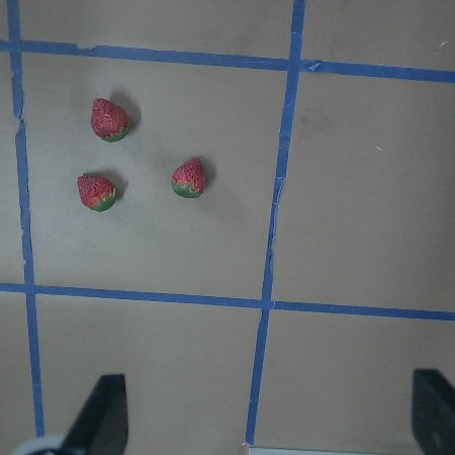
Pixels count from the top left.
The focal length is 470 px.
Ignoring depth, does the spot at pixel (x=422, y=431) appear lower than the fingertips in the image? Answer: Yes.
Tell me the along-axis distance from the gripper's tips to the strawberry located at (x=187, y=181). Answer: 25.8 cm.
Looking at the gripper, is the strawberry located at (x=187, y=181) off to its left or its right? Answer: Left.
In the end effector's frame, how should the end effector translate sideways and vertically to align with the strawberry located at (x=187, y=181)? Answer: Left 5.3 cm, up 6.0 cm.
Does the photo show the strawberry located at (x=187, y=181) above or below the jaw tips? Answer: Above.
